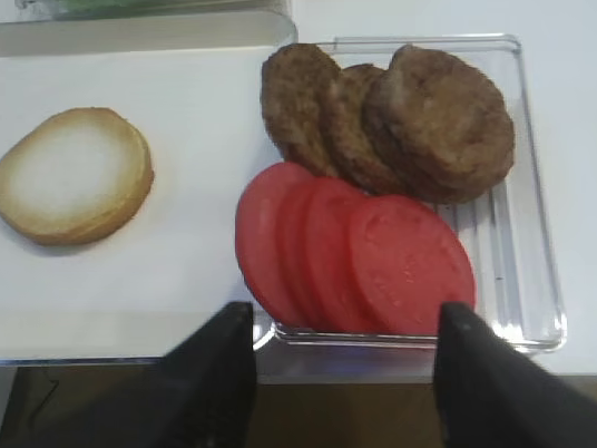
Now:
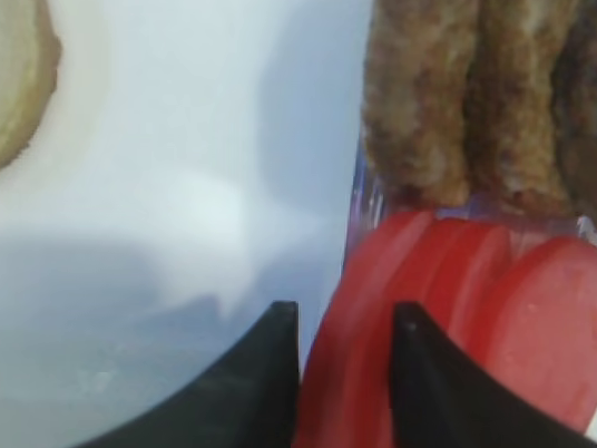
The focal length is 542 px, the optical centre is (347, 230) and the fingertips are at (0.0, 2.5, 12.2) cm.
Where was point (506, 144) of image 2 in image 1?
[336, 134]
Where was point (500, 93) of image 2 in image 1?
[328, 117]
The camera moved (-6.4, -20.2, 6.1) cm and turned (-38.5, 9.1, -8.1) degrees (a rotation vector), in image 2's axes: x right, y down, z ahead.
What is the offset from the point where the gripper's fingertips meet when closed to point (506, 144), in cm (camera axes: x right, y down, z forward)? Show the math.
Match in image 1: (336, 134)
Lens distortion: small
With the camera's turn undone = (336, 134) rotated by (38.5, -9.1, 8.1) degrees = (275, -400)
Disparity in y = -400 - 144 = -544 px
Pixels from centre = -400 - 230 = -630 px
Depth = (focal length * move down - pixels from centre * move ahead) / disparity = (542 * (-20.2) - (-630) * 6.1) / (-544) = (-10948.4 - (-3843)) / (-544) = -7105.4 / (-544) = 13.1 cm
Right of the camera = (x - centre x) * depth / focal length = (506 - 347) * 13.1 / 542 = 3.8 cm
Down from the camera = (y - centre y) * depth / focal length = (144 - 230) * 13.1 / 542 = -2.1 cm
Offset = (right, down, depth) - fingertips = (3.8, -2.1, 13.1) - (0.0, 2.5, 12.2) = (3.8, -4.6, 0.9) cm
Between the fingers? no
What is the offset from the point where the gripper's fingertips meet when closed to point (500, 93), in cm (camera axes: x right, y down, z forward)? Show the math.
Match in image 1: (328, 117)
Lens distortion: small
With the camera's turn undone = (328, 117) rotated by (38.5, -9.1, 8.1) degrees = (265, -443)
Disparity in y = -443 - 93 = -536 px
Pixels from centre = -443 - 230 = -673 px
Depth = (focal length * move down - pixels from centre * move ahead) / disparity = (542 * (-20.2) - (-673) * 6.1) / (-536) = (-10948.4 - (-4105.3)) / (-536) = -6843.1 / (-536) = 12.8 cm
Right of the camera = (x - centre x) * depth / focal length = (500 - 347) * 12.8 / 542 = 3.6 cm
Down from the camera = (y - centre y) * depth / focal length = (93 - 230) * 12.8 / 542 = -3.2 cm
Offset = (right, down, depth) - fingertips = (3.6, -3.2, 12.8) - (0.0, 2.5, 12.2) = (3.6, -5.7, 0.6) cm
Between the fingers? no
